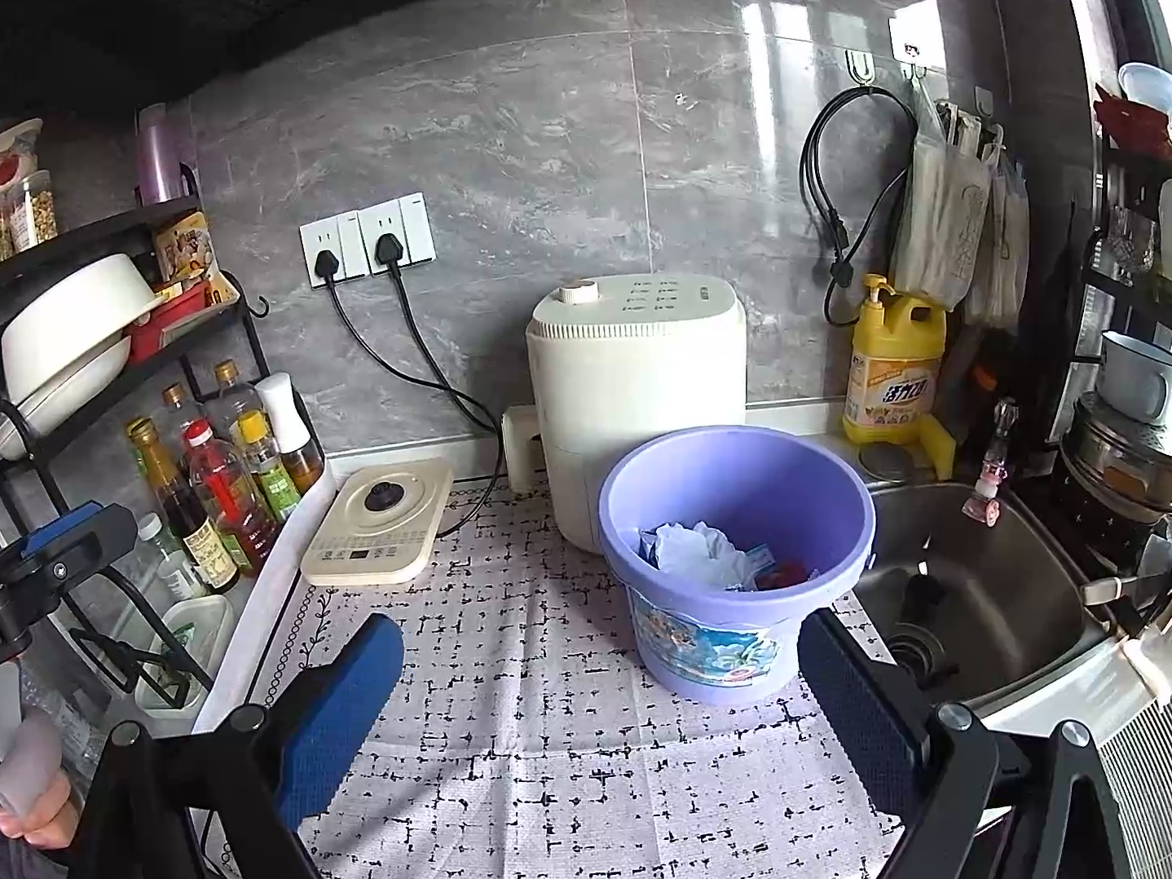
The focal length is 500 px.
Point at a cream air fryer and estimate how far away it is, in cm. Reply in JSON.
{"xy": [640, 393], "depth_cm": 41.1}
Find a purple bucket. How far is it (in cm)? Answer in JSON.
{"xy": [728, 572], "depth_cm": 37.0}
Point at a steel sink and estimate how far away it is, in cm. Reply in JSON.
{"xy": [973, 588], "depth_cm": 55.9}
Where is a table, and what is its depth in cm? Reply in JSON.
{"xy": [565, 808], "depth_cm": 31.0}
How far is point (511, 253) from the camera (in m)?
0.56
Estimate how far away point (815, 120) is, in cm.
46.2
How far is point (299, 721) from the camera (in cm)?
6.8
